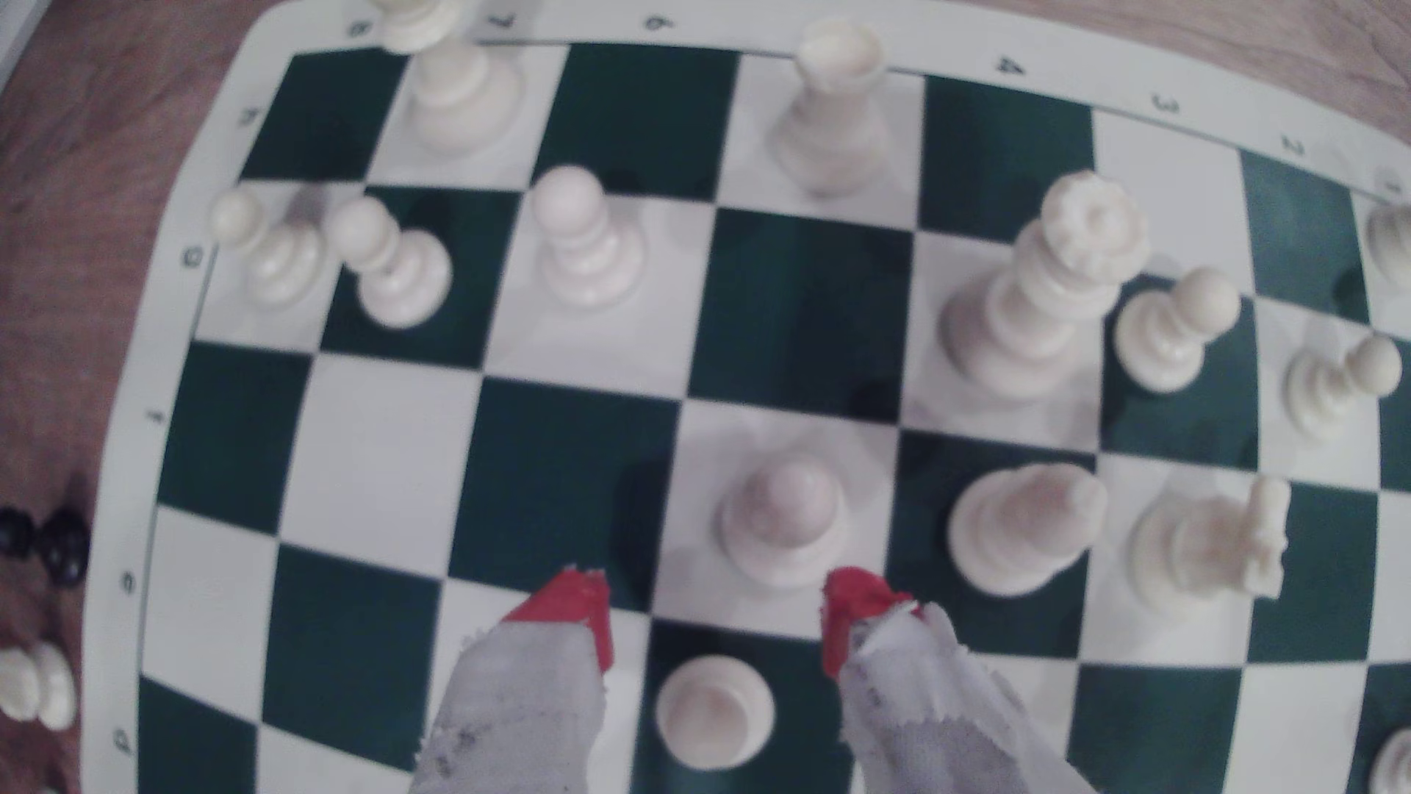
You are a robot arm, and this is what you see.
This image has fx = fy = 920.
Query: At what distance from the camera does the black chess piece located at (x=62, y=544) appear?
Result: 144 millimeters
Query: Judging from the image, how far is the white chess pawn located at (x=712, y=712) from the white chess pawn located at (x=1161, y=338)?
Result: 100 millimeters
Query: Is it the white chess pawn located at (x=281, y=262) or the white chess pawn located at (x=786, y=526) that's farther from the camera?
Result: the white chess pawn located at (x=281, y=262)
